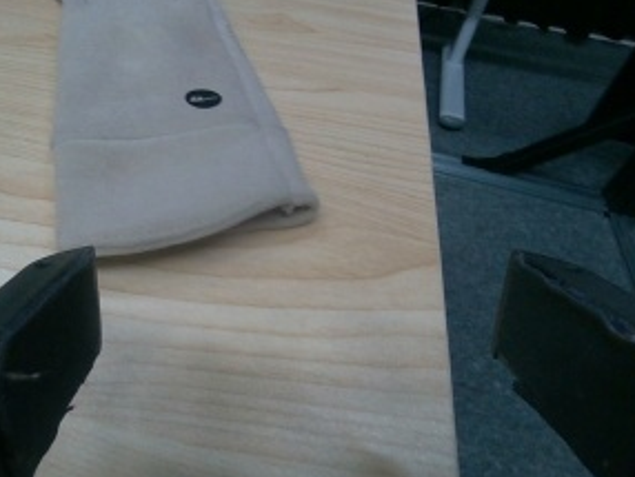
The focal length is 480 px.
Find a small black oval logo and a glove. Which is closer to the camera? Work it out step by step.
Small black oval logo: pixel (205, 98), depth ~ 19.4 cm
Glove: pixel (178, 169), depth ~ 16.6 cm
Comparison: 16.6 < 19.4
Closer: glove
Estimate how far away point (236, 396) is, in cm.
12.3
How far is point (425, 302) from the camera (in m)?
0.150
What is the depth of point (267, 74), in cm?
23.8
